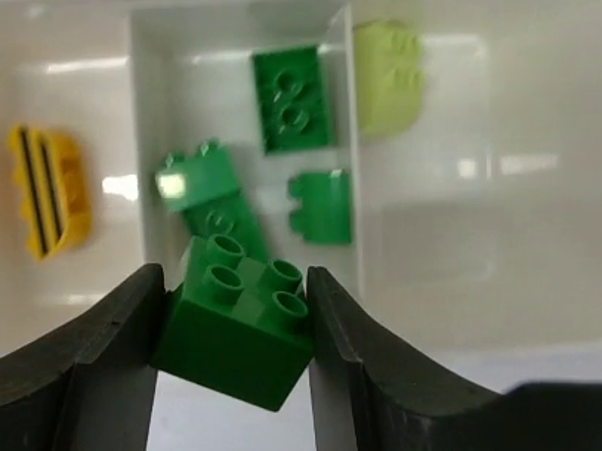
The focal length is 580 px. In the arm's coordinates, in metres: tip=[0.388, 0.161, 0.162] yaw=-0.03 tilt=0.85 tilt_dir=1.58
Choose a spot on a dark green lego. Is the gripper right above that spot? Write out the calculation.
Dark green lego: at (235, 336)
Where the gripper would land: (234, 280)
Error right in the picture ≈ 0.002 m
Error up in the picture ≈ -0.007 m
Picture right, in the arm's axes = (cos(yaw), sin(yaw)) = (cos(-0.03), sin(-0.03)) = (1.000, -0.030)
Picture up, in the arm's axes = (-sin(yaw), cos(yaw)) = (0.030, 1.000)
Move = error right * picture right + error up * picture up = 0.002 * (1.000, -0.030) + (-0.007) * (0.030, 1.000) = (0.002, -0.007) m
New position = tip + move = (0.388, 0.161) + (0.002, -0.007) = (0.390, 0.154) m
Distance to move = sqrt(0.002^2 + (-0.007)^2) = 0.007 m
Lined up (within 0.02 m)? 0.007 < 0.02, so yes
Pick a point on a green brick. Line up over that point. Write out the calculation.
Green brick: at (321, 221)
Where the gripper would land: (234, 280)
Error right in the picture ≈ 0.029 m
Error up in the picture ≈ 0.011 m
Picture right, in the arm's axes = (cos(yaw), sin(yaw)) = (cos(-0.03), sin(-0.03)) = (1.000, -0.030)
Picture up, in the arm's axes = (-sin(yaw), cos(yaw)) = (0.030, 1.000)
Move = error right * picture right + error up * picture up = 0.029 * (1.000, -0.030) + 0.011 * (0.030, 1.000) = (0.029, 0.010) m
New position = tip + move = (0.388, 0.161) + (0.029, 0.010) = (0.417, 0.171) m
Distance to move = sqrt(0.029^2 + 0.010^2) = 0.031 m
Lined up before the move (within 0.02 m)? 0.031 >= 0.02, so no
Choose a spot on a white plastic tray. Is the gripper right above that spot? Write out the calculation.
White plastic tray: at (488, 247)
Where the gripper would land: (234, 280)
Error right in the picture ≈ 0.117 m
Error up in the picture ≈ -0.004 m
Picture right, in the arm's axes = (cos(yaw), sin(yaw)) = (cos(-0.03), sin(-0.03)) = (1.000, -0.030)
Picture up, in the arm's axes = (-sin(yaw), cos(yaw)) = (0.030, 1.000)
Move = error right * picture right + error up * picture up = 0.117 * (1.000, -0.030) + (-0.004) * (0.030, 1.000) = (0.117, -0.008) m
New position = tip + move = (0.388, 0.161) + (0.117, -0.008) = (0.505, 0.153) m
Distance to move = sqrt(0.117^2 + (-0.008)^2) = 0.117 m
Lined up (within 0.02 m)? 0.117 >= 0.02, so no
